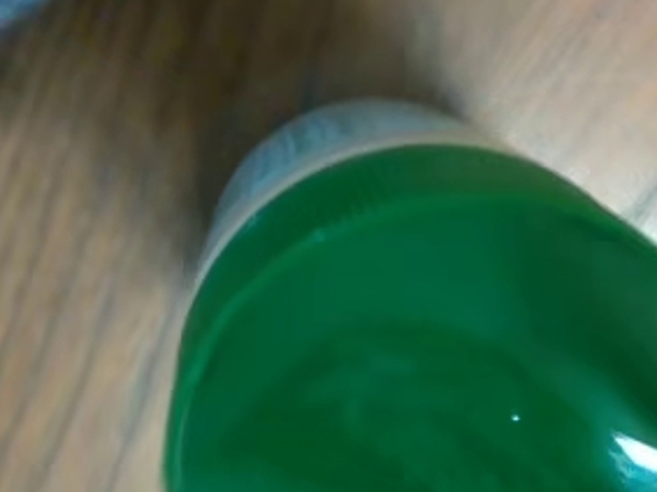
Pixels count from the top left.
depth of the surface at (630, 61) 15.5 centimeters
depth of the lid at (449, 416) 8.0 centimeters
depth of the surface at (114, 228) 15.8 centimeters
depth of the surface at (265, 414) 8.0 centimeters
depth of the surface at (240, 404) 7.9 centimeters
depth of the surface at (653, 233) 16.6 centimeters
